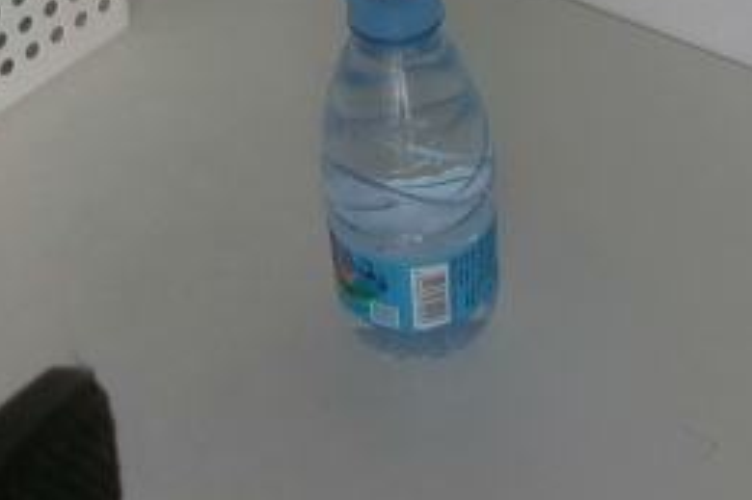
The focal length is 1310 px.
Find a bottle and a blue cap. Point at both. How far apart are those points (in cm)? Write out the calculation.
Bottle: at (409, 163), depth: about 44.4 cm
Blue cap: at (397, 4), depth: about 41.6 cm
Gap across the image: about 5.2 cm
Depth gap = 44.4 - 41.6 = 2.8 cm
Straight-line distance = sqrt(gap across the image^2 + depth gap^2) = sqrt(5.2^2 + 2.8^2) = 5.9 cm
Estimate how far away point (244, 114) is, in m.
0.63
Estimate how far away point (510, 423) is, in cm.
48.5
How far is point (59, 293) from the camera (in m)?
0.54
